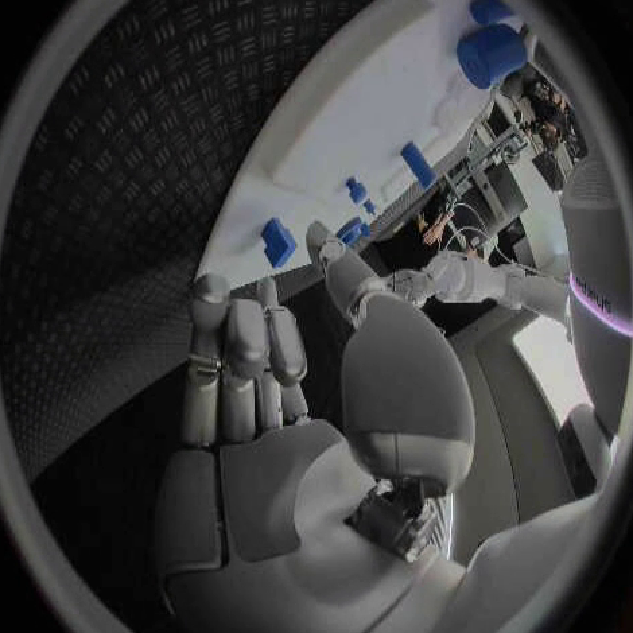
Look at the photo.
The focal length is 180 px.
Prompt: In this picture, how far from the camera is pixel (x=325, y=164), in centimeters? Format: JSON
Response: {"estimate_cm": 8.9}

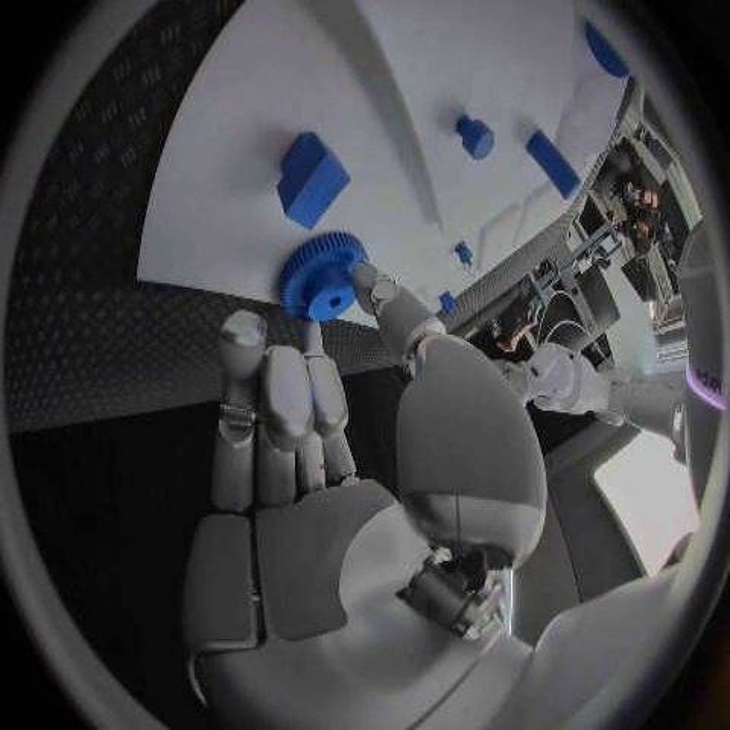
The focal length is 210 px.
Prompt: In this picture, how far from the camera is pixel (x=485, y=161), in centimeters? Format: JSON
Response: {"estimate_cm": 8.9}

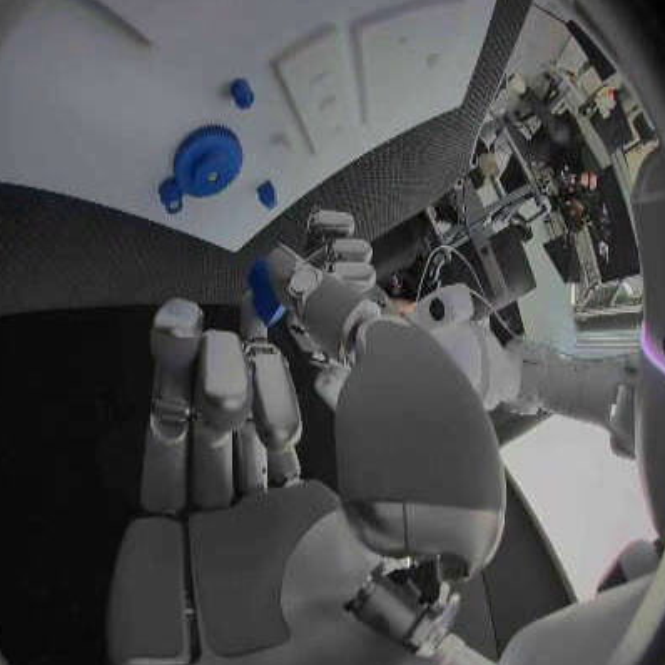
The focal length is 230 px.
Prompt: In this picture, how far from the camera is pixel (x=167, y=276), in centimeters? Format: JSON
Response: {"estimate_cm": 26.7}

